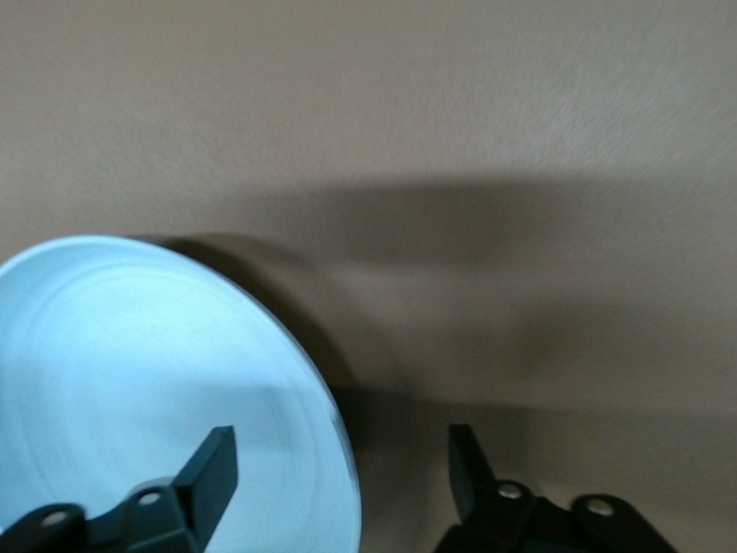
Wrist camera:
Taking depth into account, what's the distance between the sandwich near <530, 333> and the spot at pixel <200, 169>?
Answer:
no sandwich in view
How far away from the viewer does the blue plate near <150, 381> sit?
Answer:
0.210 metres
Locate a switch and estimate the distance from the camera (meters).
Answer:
not in frame
